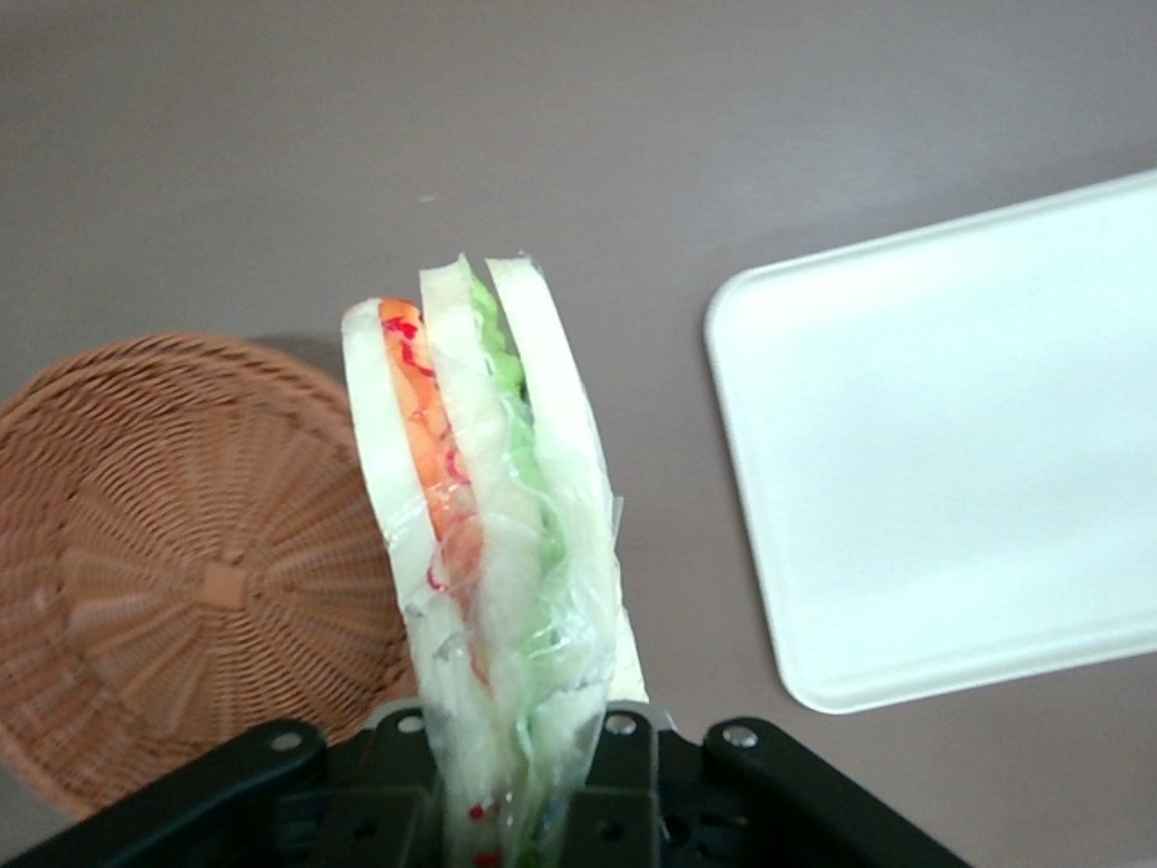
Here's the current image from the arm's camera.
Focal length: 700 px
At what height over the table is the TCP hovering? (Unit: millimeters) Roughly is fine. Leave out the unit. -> 254
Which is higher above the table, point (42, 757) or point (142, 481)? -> point (42, 757)
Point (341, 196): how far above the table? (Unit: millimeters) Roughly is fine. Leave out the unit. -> 0
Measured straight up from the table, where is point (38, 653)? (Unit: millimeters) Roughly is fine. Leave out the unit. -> 26
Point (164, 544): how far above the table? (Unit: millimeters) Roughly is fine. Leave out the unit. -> 17
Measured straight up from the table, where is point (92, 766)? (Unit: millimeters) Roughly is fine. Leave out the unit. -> 37
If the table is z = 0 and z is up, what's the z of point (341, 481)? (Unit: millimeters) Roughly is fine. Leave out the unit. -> 16
